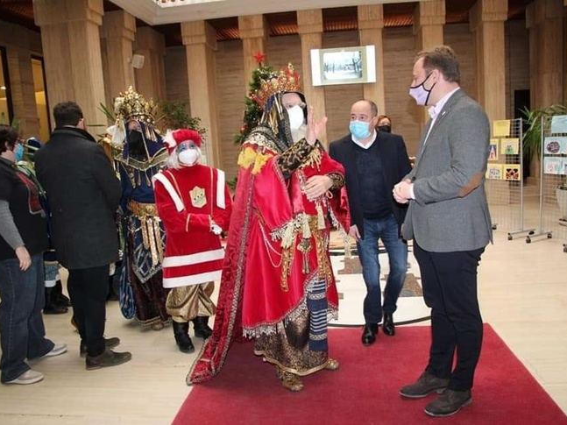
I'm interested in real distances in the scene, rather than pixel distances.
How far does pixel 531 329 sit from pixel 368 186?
1582 millimetres

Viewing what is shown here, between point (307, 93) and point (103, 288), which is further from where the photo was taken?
point (307, 93)

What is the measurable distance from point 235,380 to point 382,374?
910 mm

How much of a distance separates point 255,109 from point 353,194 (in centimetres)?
87

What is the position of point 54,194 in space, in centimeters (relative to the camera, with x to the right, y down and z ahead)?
(-142, -11, 311)

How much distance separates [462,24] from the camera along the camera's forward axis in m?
11.7

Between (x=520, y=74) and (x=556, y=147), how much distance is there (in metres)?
6.62

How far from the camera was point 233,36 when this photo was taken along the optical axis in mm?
11667

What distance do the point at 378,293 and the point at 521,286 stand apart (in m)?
1.91

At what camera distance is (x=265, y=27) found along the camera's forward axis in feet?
33.0

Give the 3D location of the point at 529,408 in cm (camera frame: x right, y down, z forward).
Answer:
(126, 100, 249)

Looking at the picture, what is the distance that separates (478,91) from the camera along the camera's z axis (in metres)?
9.73

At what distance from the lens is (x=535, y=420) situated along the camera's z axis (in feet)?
7.83

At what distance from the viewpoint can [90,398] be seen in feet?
9.89

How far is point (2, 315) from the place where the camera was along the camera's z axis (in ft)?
10.4

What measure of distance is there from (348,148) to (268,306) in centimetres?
127

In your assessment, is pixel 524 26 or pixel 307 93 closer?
pixel 307 93

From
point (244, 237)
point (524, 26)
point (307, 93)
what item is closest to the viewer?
point (244, 237)

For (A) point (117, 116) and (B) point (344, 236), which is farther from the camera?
(A) point (117, 116)

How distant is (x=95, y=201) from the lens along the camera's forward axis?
317 cm

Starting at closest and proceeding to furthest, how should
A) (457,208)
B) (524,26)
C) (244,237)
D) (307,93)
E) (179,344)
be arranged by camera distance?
(457,208)
(244,237)
(179,344)
(307,93)
(524,26)

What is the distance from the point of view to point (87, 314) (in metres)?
3.24

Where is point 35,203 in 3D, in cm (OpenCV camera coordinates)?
(-165, -6, 332)
